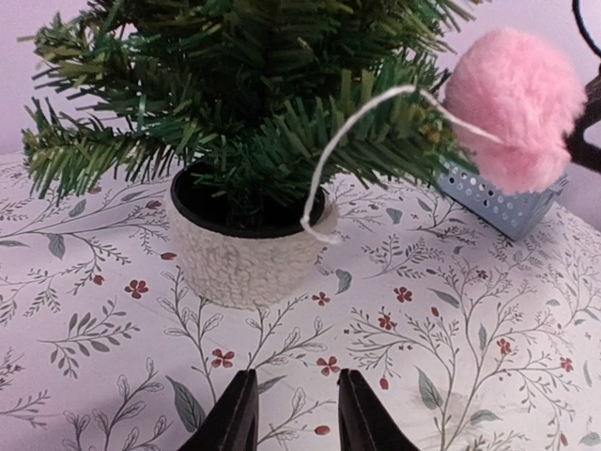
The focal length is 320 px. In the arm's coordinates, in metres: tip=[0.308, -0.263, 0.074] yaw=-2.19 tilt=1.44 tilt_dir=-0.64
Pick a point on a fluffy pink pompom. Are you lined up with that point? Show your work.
Fluffy pink pompom: pixel (514, 86)
Going straight down, the gripper lands at: (273, 444)
Offset right in the image ≈ 0.049 m
Offset up in the image ≈ 0.036 m
Image right, in the arm's axes = (cos(yaw), sin(yaw)) = (cos(-2.19), sin(-2.19)) = (-0.580, -0.814)
Image up, in the arm's axes = (-sin(yaw), cos(yaw)) = (0.814, -0.580)
Move = offset right × image right + offset up × image up = 0.049 × (-0.580, -0.814) + 0.036 × (0.814, -0.580) = (0.001, -0.061) m
Goal = tip + move = (0.308, -0.263) + (0.001, -0.061) = (0.309, -0.324) m
Distance to move = √(0.001² + (-0.061)²) = 0.061 m
Lined up (within 0.02 m)? 0.061 ≥ 0.02, so no
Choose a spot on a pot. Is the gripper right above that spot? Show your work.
Pot: pixel (237, 268)
Going straight down, the gripper lands at: (273, 444)
Offset right in the image ≈ -0.030 m
Offset up in the image ≈ 0.082 m
Image right, in the arm's axes = (cos(yaw), sin(yaw)) = (cos(-2.19), sin(-2.19)) = (-0.580, -0.814)
Image up, in the arm's axes = (-sin(yaw), cos(yaw)) = (0.814, -0.580)
Move = offset right × image right + offset up × image up = -0.030 × (-0.580, -0.814) + 0.082 × (0.814, -0.580) = (0.084, -0.023) m
Goal = tip + move = (0.308, -0.263) + (0.084, -0.023) = (0.392, -0.286) m
Distance to move = √(0.084² + (-0.023)²) = 0.087 m
Lined up (within 0.02 m)? 0.087 ≥ 0.02, so no
